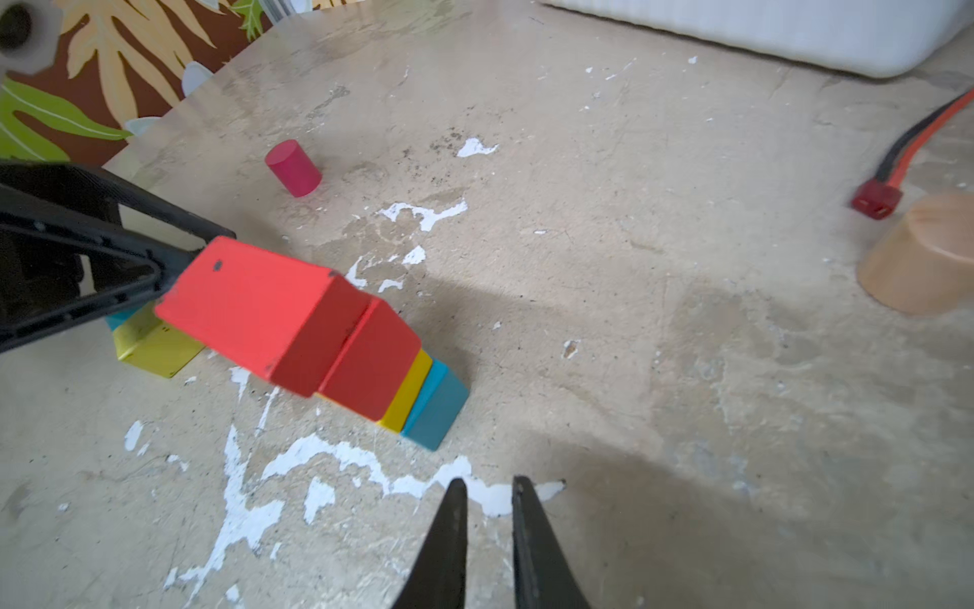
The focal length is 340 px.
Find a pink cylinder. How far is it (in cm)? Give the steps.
Position in the image: (293, 168)
Opposite edges: (279, 180), (309, 157)
Size in pixels = √((309 − 279)² + (180 − 157)²) = 38 px
Physical size ≈ 2.9 cm
Depth = focal length × physical size ÷ size in pixels = 340 × 2.9 ÷ 38 = 25.9 cm
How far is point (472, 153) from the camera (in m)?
0.254
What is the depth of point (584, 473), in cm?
13.0
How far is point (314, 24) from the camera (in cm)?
55.4
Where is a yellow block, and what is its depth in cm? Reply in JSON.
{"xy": [153, 345], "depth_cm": 20.2}
